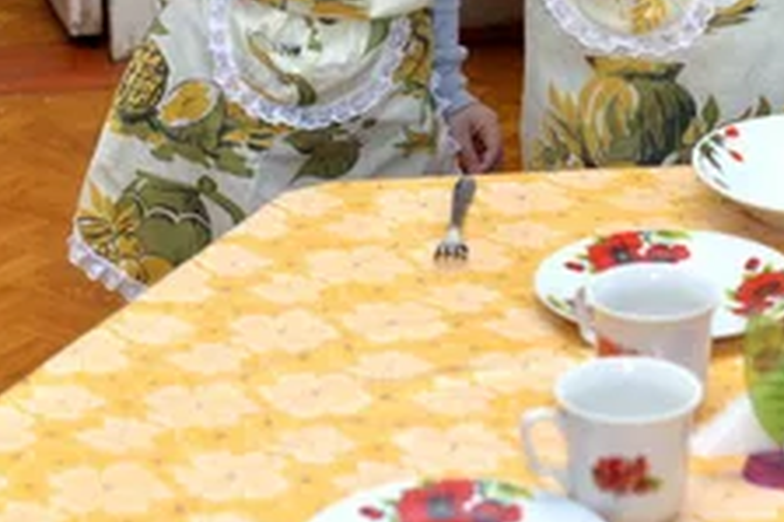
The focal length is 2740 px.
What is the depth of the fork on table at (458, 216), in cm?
187.1
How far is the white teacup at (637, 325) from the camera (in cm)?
162.1
